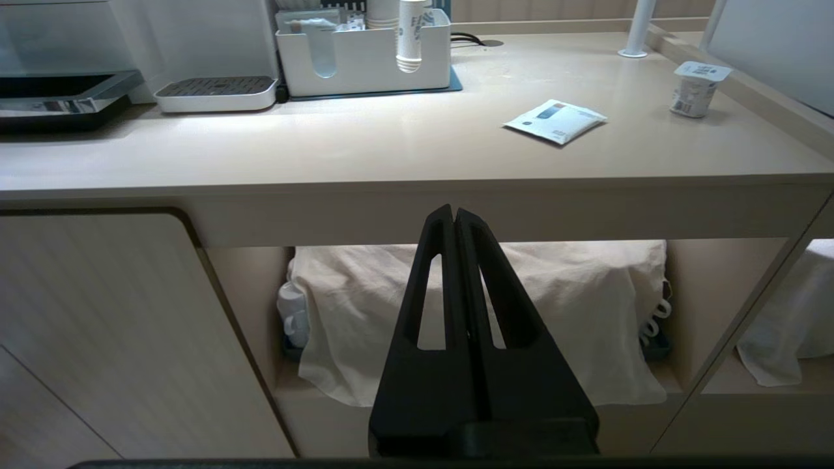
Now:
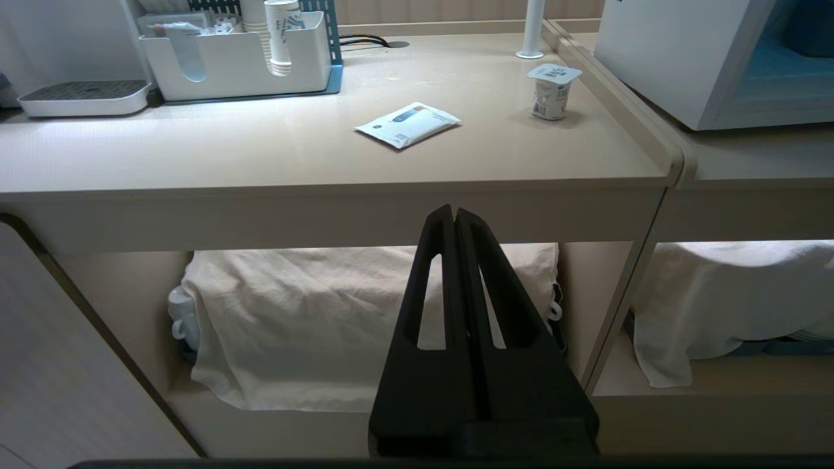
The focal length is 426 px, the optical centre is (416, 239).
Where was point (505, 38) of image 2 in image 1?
[598, 37]
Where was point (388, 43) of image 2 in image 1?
[482, 41]
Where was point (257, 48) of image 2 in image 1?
[390, 44]
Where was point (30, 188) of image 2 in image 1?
[206, 181]
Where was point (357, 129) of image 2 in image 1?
[506, 125]
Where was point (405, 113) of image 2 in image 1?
[547, 110]
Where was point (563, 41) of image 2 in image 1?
[668, 40]
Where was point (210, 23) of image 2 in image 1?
[342, 20]
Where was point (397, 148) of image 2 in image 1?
[559, 144]
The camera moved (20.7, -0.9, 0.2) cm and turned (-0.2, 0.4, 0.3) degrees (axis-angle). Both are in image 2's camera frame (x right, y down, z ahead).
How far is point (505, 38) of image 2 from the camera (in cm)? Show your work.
Match in image 1: (598, 37)
Lens distortion: small
With the camera's turn undone = (598, 37) rotated by (0.2, -0.4, -0.3) degrees = (594, 35)
Shift in x = 594 - 505 = 89 px
Pixels from centre = 594 - 416 = 178 px
Depth = (focal length * move right - pixels from centre * move ahead) / shift = (426 * 20.7 - 178 * 0.2) / 89 = (8818.2 - 35.6) / 89 = 8782.6 / 89 = 98.7 cm
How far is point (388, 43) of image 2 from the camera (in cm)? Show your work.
Match in image 1: (482, 41)
Lens distortion: small
With the camera's turn undone = (482, 41) rotated by (0.2, -0.4, -0.3) degrees = (478, 39)
Shift in x = 478 - 388 = 90 px
Pixels from centre = 478 - 416 = 62 px
Depth = (focal length * move right - pixels from centre * move ahead) / shift = (426 * 20.7 - 62 * 0.2) / 90 = (8818.2 - 12.4) / 90 = 8805.8 / 90 = 97.8 cm
